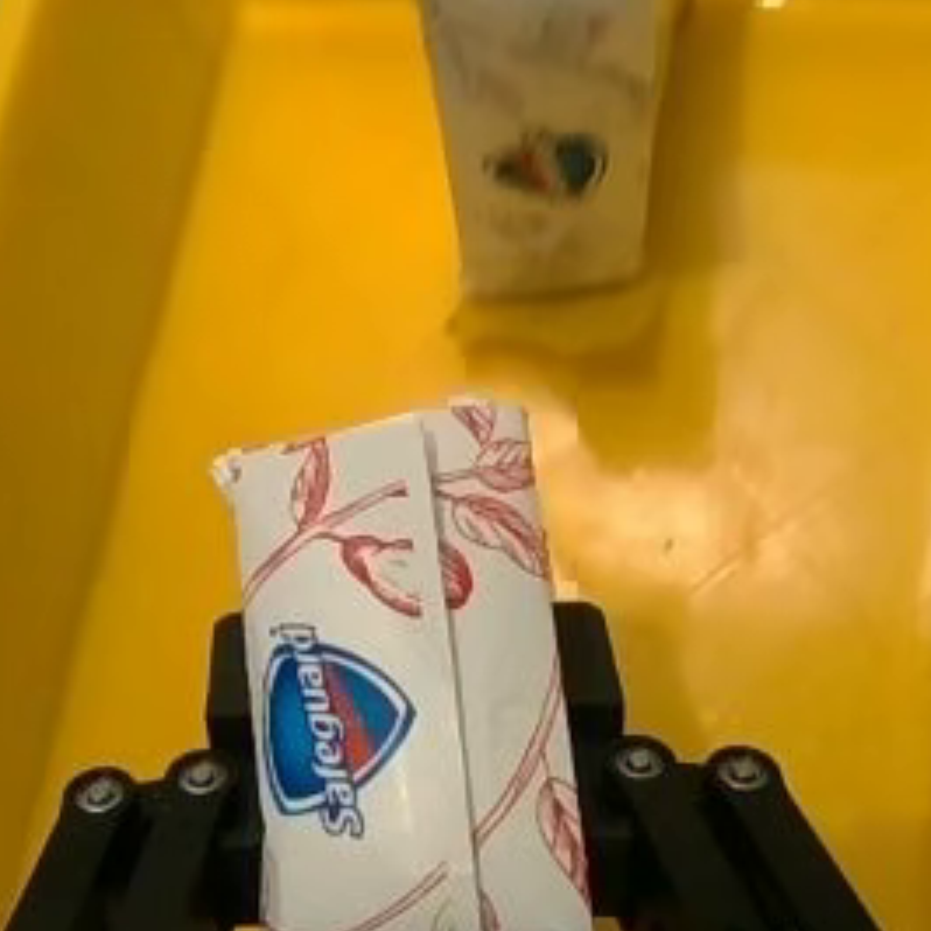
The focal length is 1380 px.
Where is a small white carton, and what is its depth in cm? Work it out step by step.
Location: (386, 631)
Endpoints: (250, 699), (556, 670)
Apparent span = √((556 − 250)² + (699 − 670)²) = 307 px
Physical span ≈ 3.5 cm
Distance from the camera = focal length × physical span / apparent span = 1380 × 3.5 / 307 = 15.7 cm
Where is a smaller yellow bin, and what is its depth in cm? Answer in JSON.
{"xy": [22, 355], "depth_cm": 24.4}
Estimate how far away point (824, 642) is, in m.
0.233
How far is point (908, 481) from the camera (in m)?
0.237
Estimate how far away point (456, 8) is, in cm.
18.1
